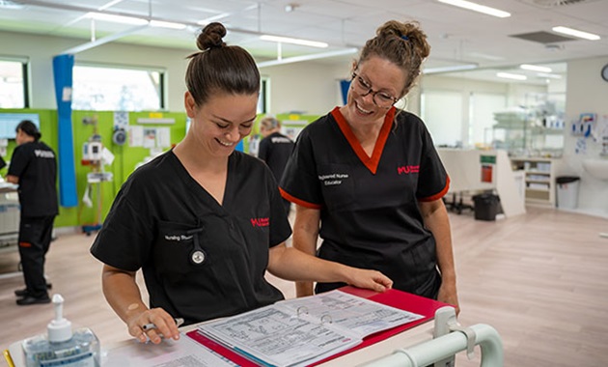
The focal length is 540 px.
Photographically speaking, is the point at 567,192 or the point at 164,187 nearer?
the point at 164,187

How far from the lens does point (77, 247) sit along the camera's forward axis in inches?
251

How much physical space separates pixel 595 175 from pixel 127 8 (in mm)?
7686

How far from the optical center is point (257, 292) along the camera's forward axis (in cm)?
130

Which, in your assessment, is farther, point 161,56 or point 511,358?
point 161,56

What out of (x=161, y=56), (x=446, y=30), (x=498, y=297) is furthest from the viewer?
(x=161, y=56)

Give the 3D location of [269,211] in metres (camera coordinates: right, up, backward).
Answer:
(-0.09, -0.07, -1.40)

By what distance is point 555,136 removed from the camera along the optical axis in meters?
9.98

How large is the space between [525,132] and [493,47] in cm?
228

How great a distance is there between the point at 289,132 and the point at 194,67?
808 centimetres

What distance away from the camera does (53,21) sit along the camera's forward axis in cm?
678

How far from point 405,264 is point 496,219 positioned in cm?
693

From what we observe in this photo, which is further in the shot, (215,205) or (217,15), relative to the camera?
(217,15)

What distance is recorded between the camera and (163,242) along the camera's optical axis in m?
1.20

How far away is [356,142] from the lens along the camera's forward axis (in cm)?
172

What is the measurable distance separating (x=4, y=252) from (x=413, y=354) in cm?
507

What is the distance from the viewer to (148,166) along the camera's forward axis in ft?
4.07

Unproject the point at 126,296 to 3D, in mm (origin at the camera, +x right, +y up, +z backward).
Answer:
(-380, -243, -1155)

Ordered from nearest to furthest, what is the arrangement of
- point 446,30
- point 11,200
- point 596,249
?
point 11,200 → point 596,249 → point 446,30

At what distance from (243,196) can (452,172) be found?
25.4 feet

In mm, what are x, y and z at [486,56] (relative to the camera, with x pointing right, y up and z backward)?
(3329, 2310, -9812)

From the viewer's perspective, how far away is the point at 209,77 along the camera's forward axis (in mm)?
1201

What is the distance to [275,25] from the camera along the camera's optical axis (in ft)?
23.6
